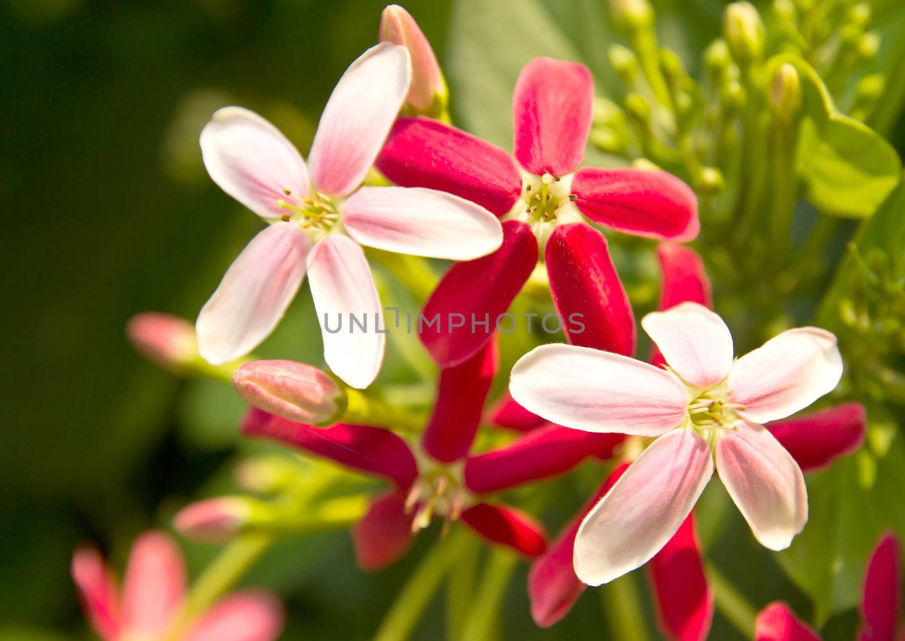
How wide does the hand have to open to take the red tubular flower at (539, 202)? A rough figure will do.
0.03 metres

How wide do my fingers need to spread to hold the pink and white flower at (327, 219)? A rough figure will do.
0.03 metres

Before I go further, how long is the magenta flower at (441, 466)? A rough figure will do.
0.03 metres

I'd like the real length of the flower bud at (421, 61), please. A rough figure will do.
0.01 metres

